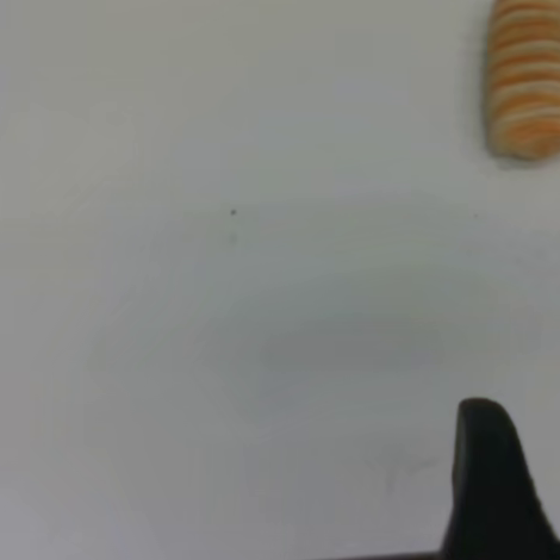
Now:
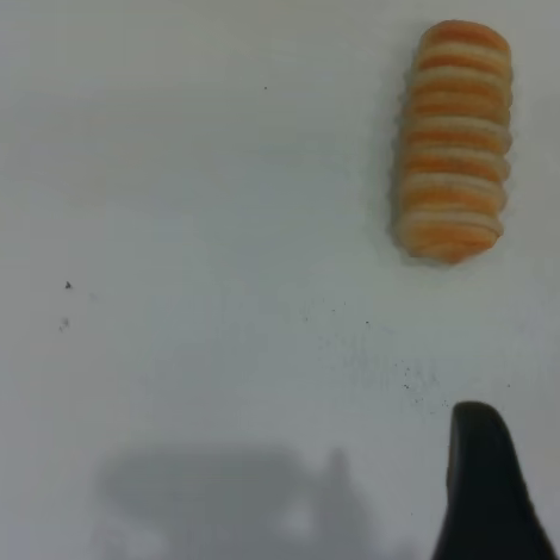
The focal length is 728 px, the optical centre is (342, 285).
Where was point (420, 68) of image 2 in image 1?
[494, 20]
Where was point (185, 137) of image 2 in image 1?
[310, 100]
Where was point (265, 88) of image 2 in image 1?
[369, 59]
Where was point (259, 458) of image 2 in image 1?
[397, 323]
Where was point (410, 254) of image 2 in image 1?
[506, 156]
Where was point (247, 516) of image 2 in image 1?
[393, 368]
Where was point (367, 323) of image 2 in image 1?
[476, 216]
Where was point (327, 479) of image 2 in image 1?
[458, 335]
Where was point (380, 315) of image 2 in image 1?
[487, 208]
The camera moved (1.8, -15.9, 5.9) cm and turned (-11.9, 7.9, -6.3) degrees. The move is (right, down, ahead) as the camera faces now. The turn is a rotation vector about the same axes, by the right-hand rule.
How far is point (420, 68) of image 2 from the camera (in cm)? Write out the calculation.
Match in image 1: (494, 20)
Lens distortion: small
With the camera's turn undone = (494, 20) rotated by (11.9, -7.9, 6.3) degrees = (440, -144)
Parallax in y = -144 - 68 = -212 px
Pixels from centre = -144 - 285 = -429 px
Depth = (focal length * move down - pixels from centre * move ahead) / parallax = (728 * (-15.9) - (-429) * 5.9) / (-212) = (-11575.2 - (-2531.1)) / (-212) = -9044.1 / (-212) = 42.7 cm
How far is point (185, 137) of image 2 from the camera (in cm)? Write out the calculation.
Match in image 1: (310, 100)
Lens distortion: small
With the camera's turn undone = (310, 100) rotated by (11.9, -7.9, 6.3) degrees = (233, -85)
Parallax in y = -85 - 137 = -222 px
Pixels from centre = -85 - 285 = -370 px
Depth = (focal length * move down - pixels from centre * move ahead) / parallax = (728 * (-15.9) - (-370) * 5.9) / (-222) = (-11575.2 - (-2183)) / (-222) = -9392.2 / (-222) = 42.3 cm
